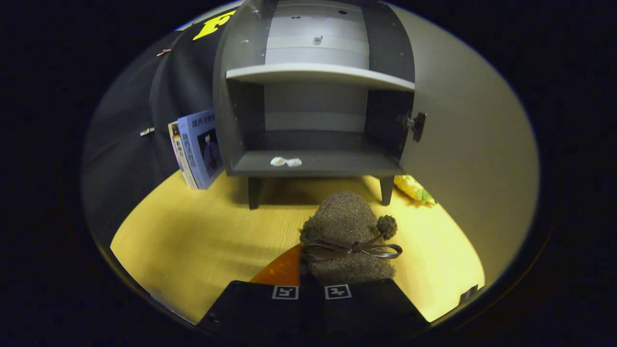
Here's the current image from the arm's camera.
Weighing the spot at pixel 263,190 against the small white scrap near 278,161 for camera distance, the nearer is the small white scrap near 278,161.
Comparing the yellow packet near 414,189 and the shoe cabinet near 315,101, the more distant object is the shoe cabinet.
The vector from the spot at pixel 251,129 to the spot at pixel 233,82 has a length of 0.17 m.
The z-distance from the camera to the yellow wooden tabletop near 193,231 is 0.24 m.
